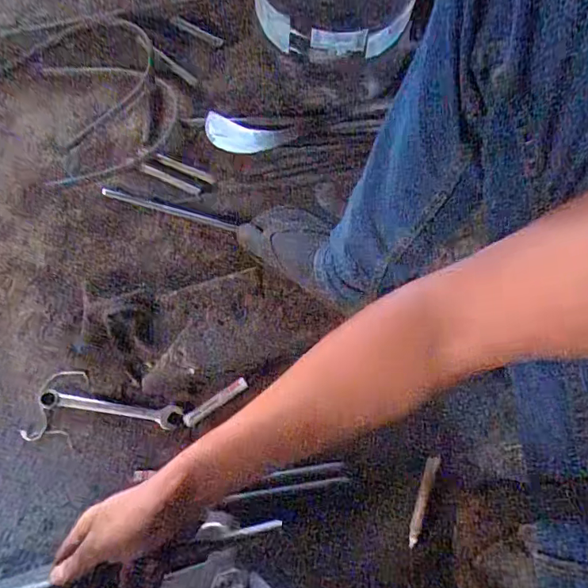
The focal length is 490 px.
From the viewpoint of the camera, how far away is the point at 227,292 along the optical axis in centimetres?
69.9

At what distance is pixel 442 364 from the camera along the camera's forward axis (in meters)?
0.334

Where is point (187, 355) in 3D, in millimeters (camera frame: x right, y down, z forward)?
(-145, 84, 665)

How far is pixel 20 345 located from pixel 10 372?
0.042m

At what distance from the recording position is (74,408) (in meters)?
0.684

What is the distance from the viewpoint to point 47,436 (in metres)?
0.675

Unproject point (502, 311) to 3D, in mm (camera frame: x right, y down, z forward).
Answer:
(132, 11, 307)

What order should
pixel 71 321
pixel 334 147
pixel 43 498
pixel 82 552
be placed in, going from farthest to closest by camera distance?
pixel 334 147 > pixel 71 321 > pixel 43 498 > pixel 82 552

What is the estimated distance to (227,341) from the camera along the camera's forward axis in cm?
67.3

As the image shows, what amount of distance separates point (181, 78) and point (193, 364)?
539 mm

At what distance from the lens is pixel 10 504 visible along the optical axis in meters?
0.650

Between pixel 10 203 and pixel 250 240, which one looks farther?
pixel 10 203

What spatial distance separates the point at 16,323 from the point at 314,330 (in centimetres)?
44.4

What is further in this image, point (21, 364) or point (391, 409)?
point (21, 364)

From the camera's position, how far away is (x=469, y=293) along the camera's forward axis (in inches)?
12.25

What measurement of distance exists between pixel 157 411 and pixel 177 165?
0.410 m

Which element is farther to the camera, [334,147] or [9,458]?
[334,147]

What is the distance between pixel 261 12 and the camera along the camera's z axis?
0.618 meters

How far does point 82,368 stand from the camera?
2.295ft

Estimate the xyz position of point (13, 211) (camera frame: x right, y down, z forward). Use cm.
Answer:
(-45.4, -13.4, 78.6)

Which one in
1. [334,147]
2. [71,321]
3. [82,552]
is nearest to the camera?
[82,552]

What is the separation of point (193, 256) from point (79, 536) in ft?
1.461

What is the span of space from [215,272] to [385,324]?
1.405 ft
